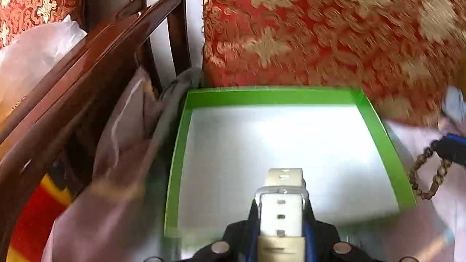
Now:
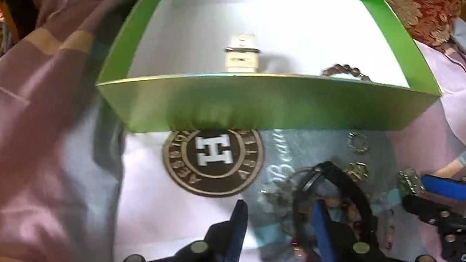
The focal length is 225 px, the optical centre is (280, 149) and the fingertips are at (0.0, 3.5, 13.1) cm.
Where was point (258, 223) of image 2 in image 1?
out of view
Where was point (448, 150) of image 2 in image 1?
[432, 232]
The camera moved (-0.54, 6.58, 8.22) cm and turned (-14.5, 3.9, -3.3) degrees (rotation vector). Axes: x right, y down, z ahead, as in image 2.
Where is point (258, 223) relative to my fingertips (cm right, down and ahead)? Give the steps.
In image 1: out of view, so can't triangulate
Depth ~ 16.0 cm
Right of the camera ~ -1.6 cm
Down from the camera ~ 5.5 cm
Offset = (right, down, depth) - fingertips = (-1.6, 5.5, 16.0) - (0.0, 3.5, 13.1) = (-1.6, 2.0, 2.9) cm
Between the fingers? no
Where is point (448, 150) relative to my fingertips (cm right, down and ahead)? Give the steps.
In image 1: (432, 232)
Lens distortion: large, but it has little effect on this depth
Without the rotation = (432, 232) rotated by (14.5, -3.9, 3.3) degrees = (400, 177)
Parallax in x = 400 - 448 = -48 px
Pixels from centre = 400 - 280 = 120 px
Depth = (focal length * move right - pixels from centre * move ahead) / parallax = (225 * (-0.54) - 120 * 8.22) / (-48) = (-121.5 - 986.4) / (-48) = -1107.9 / (-48) = 23.1 cm
Right of the camera ~ 21.8 cm
Down from the camera ~ 0.1 cm
Offset = (right, down, depth) - fingertips = (21.8, 0.1, 23.1) - (0.0, 3.5, 13.1) = (21.8, -3.4, 10.0) cm
Between the fingers? no
